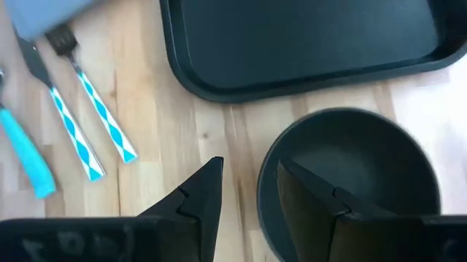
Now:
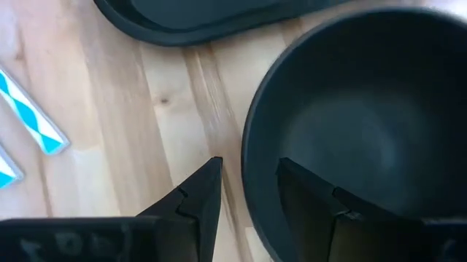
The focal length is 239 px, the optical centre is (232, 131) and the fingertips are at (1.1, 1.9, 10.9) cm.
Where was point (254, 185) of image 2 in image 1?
[263, 200]
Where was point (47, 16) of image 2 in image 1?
[135, 69]
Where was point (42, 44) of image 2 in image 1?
[129, 88]
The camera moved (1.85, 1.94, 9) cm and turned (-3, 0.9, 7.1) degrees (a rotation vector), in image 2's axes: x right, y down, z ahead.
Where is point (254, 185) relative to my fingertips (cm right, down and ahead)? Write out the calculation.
In image 1: (263, 200)
Lens distortion: small, but the point shifts too little to triangulate reliably
Depth ≈ 12.7 cm
Right of the camera = (x − centre x) × depth / focal length = (254 − 232) × 12.7 / 239 = 1.2 cm
Down from the camera = (y − centre y) × depth / focal length = (185 − 131) × 12.7 / 239 = 2.9 cm
Offset = (right, down, depth) − fingertips = (1.2, 2.9, 12.7) − (1.1, 1.9, 10.9) = (0.1, 1.0, 1.8) cm
Between the fingers? maybe
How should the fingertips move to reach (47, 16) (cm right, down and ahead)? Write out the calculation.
In image 1: (135, 69)
Lens distortion: small
Without the rotation = (135, 69) rotated by (3, -0.9, -7.1) degrees = (121, 68)
Parallax in x = 121 − 47 = 74 px
Pixels from centre = 121 − 232 = -111 px
Depth = (focal length × move right − pixels from centre × move ahead) / parallax = (239 × 1.85 − (-111) × 9) / 74 = (442.15 − (-999)) / 74 = 1441.15 / 74 = 19.5 cm
Right of the camera ≈ -15.3 cm
Down from the camera ≈ -9.6 cm
Offset = (right, down, depth) − fingertips = (-15.3, -9.6, 19.5) − (1.1, 1.9, 10.9) = (-16.4, -11.5, 8.6) cm
Between the fingers? no
